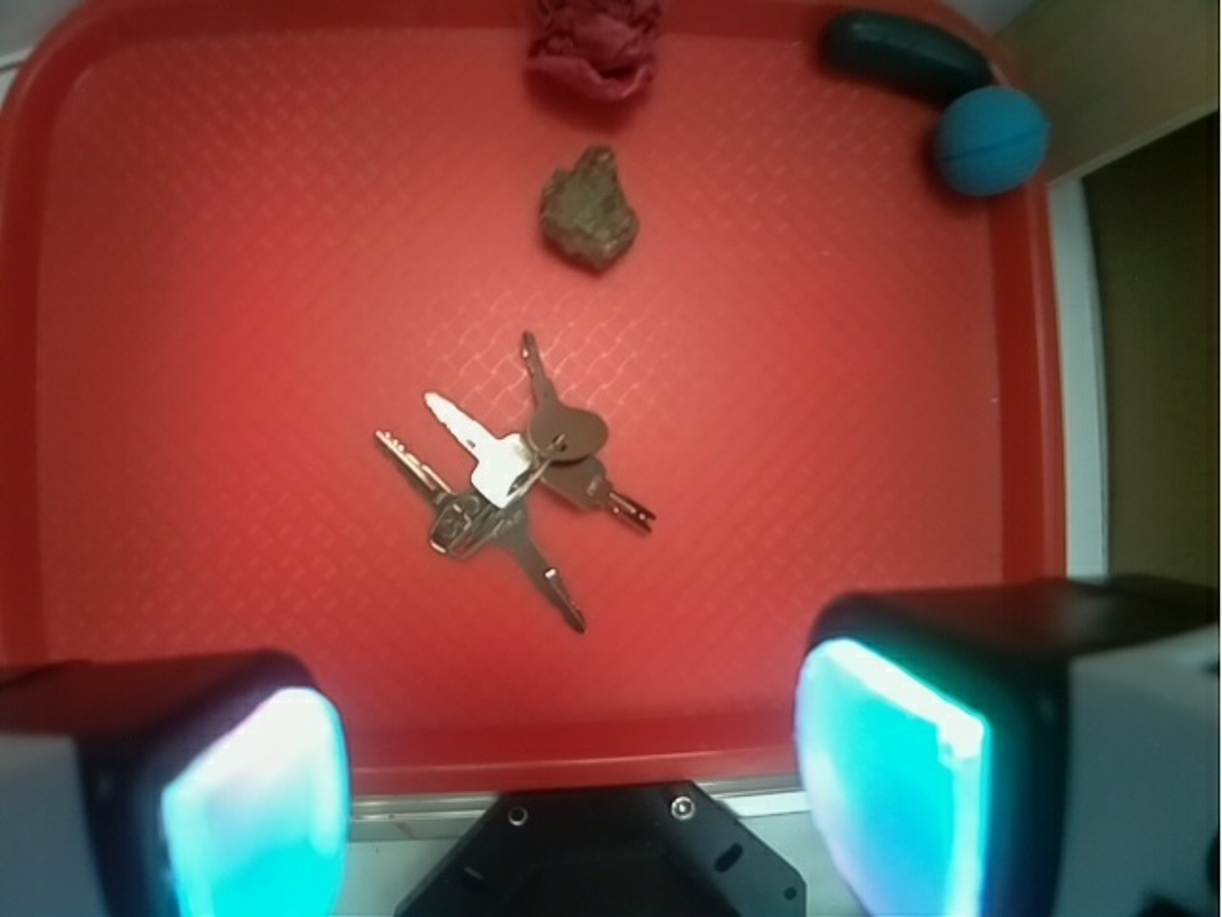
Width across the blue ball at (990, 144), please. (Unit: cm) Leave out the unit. 4.0
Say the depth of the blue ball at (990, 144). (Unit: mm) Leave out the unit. 220
